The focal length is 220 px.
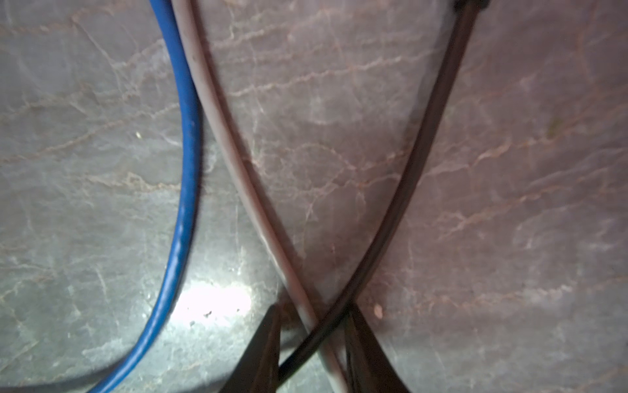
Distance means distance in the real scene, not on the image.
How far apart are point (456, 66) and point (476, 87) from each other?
0.47 inches

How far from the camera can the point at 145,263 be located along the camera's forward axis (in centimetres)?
9.6

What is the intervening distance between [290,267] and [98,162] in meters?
0.09

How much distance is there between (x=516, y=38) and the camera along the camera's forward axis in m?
0.08

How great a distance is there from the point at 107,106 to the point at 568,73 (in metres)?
0.18

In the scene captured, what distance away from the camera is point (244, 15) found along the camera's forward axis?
8.3 centimetres

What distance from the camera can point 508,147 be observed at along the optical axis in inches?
3.47

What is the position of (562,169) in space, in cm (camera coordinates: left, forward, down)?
(-10.2, 8.9, -0.8)

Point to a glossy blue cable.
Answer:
[190,143]

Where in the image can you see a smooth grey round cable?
(235,159)

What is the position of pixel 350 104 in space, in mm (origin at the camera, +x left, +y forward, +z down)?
(-16, 87, -31)

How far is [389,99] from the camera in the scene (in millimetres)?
86

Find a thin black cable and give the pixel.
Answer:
(413, 170)

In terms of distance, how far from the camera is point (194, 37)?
0.08m

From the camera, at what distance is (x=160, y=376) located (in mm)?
103

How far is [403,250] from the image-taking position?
0.09 metres

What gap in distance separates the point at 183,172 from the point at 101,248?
0.05 m
